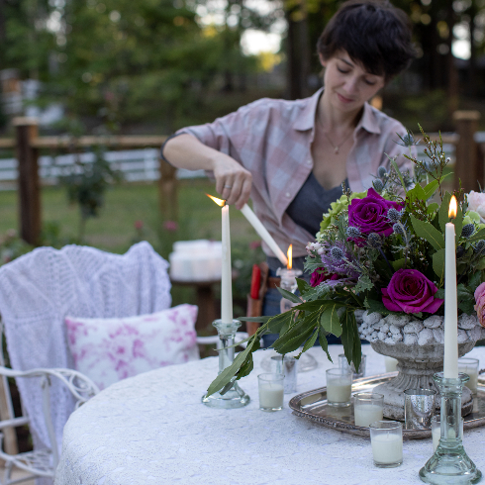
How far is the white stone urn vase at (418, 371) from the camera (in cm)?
241.7
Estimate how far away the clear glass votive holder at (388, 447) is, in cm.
229.8
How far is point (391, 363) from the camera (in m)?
2.80
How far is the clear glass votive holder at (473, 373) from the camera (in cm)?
263.2
